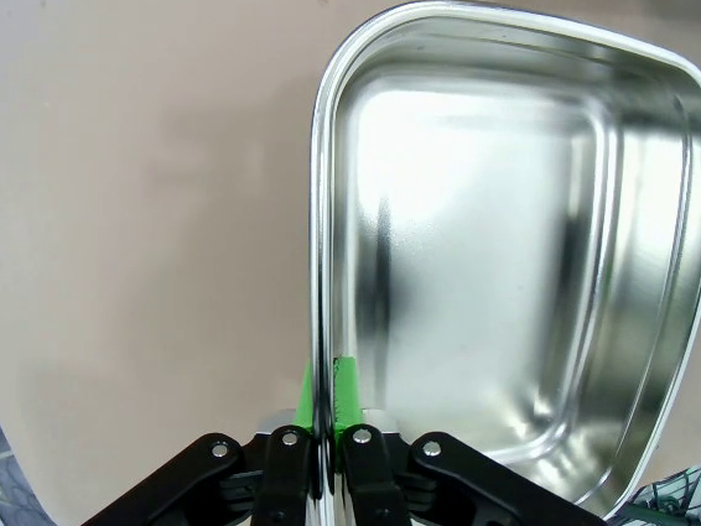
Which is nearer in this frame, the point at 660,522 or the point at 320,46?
the point at 320,46

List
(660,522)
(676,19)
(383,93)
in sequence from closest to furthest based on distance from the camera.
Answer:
(383,93)
(676,19)
(660,522)

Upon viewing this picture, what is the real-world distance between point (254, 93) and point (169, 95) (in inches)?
2.09

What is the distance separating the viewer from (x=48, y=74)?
0.764 ft

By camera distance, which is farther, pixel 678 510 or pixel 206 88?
pixel 678 510

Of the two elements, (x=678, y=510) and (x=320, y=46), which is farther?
(x=678, y=510)

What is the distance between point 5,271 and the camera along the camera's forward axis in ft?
0.869

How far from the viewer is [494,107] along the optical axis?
0.716 feet

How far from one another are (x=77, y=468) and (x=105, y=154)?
267 mm

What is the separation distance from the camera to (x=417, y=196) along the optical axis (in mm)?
232

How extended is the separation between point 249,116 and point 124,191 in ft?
0.303

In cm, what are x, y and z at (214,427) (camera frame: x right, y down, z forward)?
(-9.8, 11.9, 30.1)

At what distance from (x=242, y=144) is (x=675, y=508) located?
33.22 inches

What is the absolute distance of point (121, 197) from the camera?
25.7 cm

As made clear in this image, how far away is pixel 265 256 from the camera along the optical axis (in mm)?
270

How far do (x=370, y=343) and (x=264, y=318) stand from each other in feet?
0.237

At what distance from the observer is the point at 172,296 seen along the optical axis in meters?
0.274

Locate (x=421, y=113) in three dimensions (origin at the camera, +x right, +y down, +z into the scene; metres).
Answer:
(0.036, -0.076, 0.217)

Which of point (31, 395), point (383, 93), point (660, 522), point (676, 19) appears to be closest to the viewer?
point (383, 93)

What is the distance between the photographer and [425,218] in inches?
9.28

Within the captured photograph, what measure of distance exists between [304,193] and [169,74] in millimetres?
111

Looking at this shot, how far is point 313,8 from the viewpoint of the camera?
0.764ft

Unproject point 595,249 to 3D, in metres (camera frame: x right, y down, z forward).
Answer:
(0.144, -0.008, 0.239)
